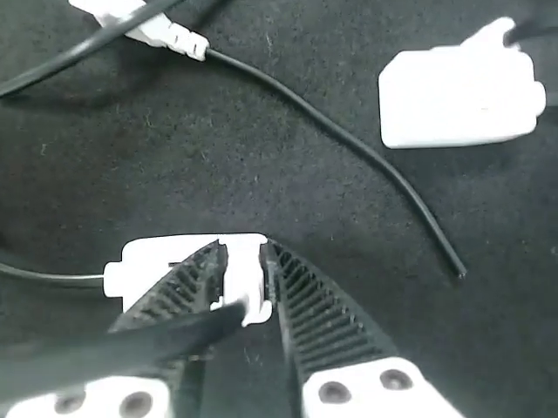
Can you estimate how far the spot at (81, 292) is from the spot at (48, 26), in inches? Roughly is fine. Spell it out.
four inches
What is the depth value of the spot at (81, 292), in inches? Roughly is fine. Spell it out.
six inches
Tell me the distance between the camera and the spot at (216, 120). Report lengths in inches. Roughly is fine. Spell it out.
six inches
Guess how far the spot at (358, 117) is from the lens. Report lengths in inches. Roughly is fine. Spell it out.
six inches
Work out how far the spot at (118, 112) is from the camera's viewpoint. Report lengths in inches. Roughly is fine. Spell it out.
six inches
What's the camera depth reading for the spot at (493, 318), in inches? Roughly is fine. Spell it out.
six inches
